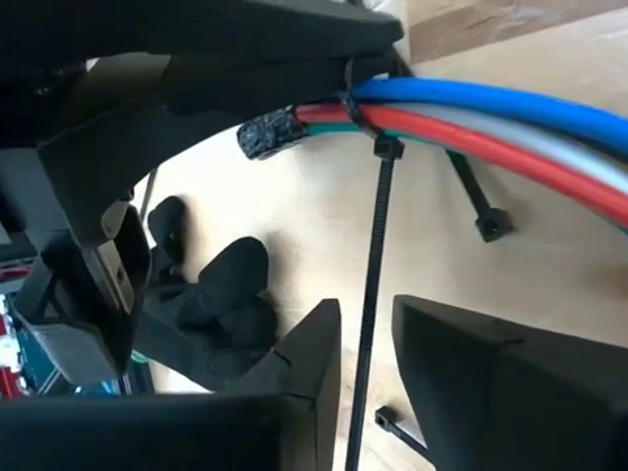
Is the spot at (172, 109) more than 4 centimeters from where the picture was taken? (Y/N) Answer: Y
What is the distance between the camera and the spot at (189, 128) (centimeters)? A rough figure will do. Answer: 10 centimeters
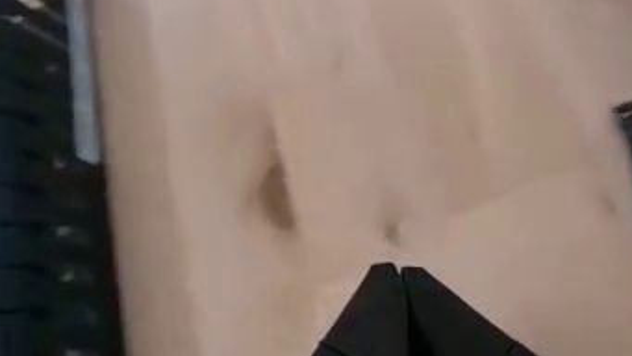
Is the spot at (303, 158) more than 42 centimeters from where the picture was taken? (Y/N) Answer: N
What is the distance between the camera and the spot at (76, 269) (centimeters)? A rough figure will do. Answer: 22 centimeters
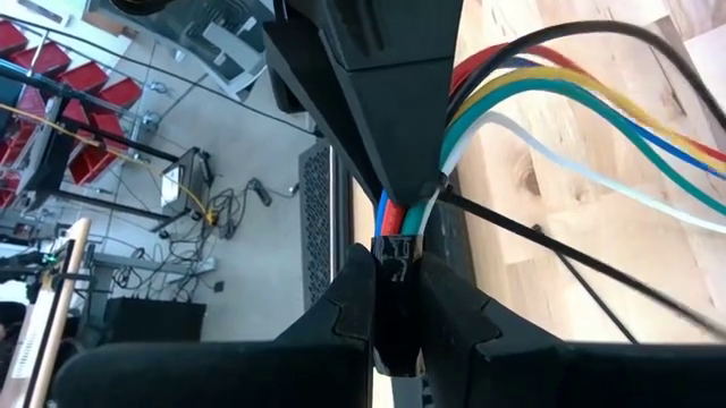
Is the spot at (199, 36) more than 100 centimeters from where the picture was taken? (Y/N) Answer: Y
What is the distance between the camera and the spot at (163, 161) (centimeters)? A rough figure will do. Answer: 307 centimeters
